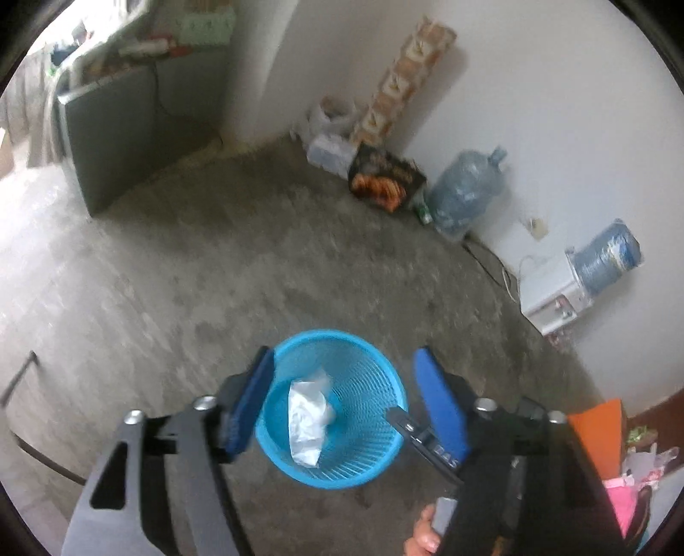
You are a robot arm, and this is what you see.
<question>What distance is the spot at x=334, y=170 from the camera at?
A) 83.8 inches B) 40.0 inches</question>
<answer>B</answer>
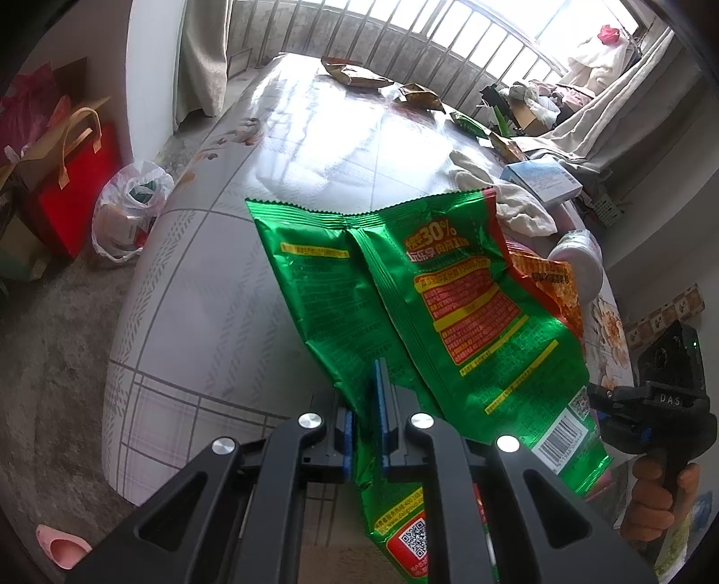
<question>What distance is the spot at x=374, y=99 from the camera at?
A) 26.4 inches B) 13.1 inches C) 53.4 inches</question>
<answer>B</answer>
